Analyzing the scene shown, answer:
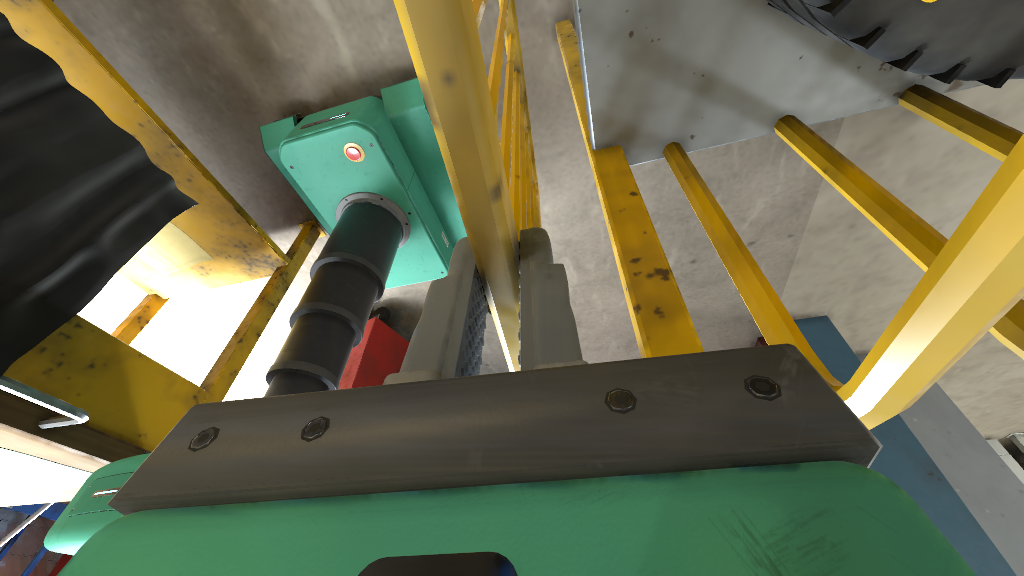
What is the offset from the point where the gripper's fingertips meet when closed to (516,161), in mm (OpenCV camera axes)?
(6, -65, 83)

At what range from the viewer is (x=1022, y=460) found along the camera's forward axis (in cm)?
280.5

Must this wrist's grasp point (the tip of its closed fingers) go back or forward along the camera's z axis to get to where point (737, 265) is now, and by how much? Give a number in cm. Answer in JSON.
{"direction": "forward", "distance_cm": 14.7}

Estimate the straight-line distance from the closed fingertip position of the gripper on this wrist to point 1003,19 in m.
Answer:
0.342

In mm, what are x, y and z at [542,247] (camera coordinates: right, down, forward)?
(10, -14, 130)

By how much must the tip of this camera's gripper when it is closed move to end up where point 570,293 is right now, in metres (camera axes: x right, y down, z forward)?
(0.246, 0.036, 1.422)

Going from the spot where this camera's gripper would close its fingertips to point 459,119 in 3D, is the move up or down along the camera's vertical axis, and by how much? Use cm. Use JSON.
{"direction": "up", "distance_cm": 2.6}

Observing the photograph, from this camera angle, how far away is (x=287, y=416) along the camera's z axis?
0.220 ft

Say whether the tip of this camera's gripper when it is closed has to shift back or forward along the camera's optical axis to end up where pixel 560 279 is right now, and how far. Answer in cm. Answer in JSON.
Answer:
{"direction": "back", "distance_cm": 4.1}

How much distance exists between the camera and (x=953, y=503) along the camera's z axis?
1.145m

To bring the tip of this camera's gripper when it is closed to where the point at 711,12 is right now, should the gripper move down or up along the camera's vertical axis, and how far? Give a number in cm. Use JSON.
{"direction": "up", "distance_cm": 24.1}

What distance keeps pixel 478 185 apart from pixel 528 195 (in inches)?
8.73

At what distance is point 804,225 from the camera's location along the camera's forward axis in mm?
1311

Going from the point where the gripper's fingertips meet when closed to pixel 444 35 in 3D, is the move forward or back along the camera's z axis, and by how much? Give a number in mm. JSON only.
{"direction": "back", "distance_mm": 76}

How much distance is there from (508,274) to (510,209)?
22mm

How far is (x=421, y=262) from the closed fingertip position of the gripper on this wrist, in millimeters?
1024

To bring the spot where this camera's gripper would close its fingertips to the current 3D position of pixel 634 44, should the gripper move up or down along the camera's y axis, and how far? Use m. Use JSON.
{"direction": "up", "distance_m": 0.224}

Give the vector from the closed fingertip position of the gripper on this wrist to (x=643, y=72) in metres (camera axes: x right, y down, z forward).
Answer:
(0.137, -0.207, 0.236)

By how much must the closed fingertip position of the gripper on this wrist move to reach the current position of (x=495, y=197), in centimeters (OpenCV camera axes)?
(-0.2, -1.2, -4.7)
